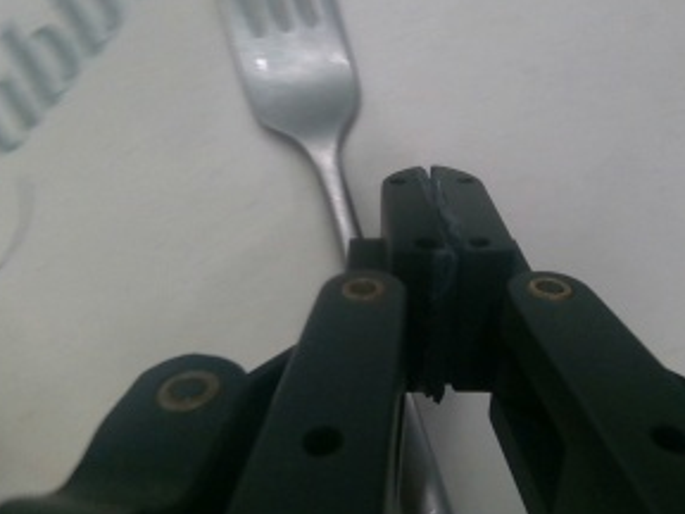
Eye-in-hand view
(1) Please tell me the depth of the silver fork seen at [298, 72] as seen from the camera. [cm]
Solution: 11.5 centimetres.
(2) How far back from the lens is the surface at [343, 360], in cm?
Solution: 6.5 centimetres.
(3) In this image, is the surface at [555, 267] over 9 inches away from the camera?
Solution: No.
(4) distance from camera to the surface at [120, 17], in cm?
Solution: 11.4 centimetres.
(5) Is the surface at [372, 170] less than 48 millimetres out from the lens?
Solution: No.
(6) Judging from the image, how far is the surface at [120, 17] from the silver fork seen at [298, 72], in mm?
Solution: 39 millimetres.
